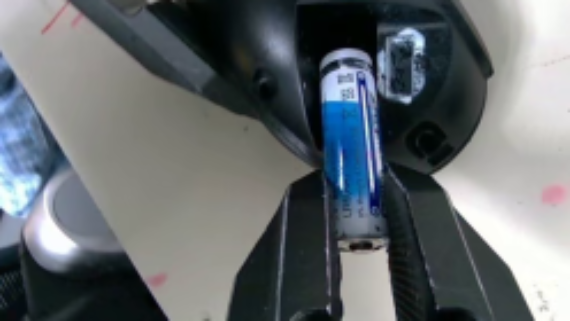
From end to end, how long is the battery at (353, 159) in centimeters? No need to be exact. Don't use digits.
Five centimetres.
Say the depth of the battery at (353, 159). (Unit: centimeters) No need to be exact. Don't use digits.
Nine centimetres.
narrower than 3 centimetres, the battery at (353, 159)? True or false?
True.
